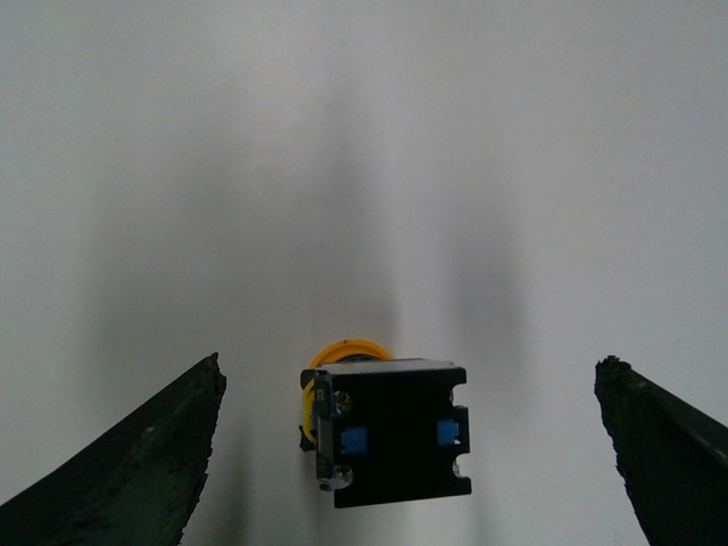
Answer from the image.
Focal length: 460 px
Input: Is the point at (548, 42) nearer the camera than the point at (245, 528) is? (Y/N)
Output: N.
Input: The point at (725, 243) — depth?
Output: In this image, the depth of the point at (725, 243) is roughly 23.0 centimeters.
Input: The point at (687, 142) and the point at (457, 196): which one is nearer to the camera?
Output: Of the point at (457, 196) and the point at (687, 142), the one nearer the lens is the point at (457, 196).
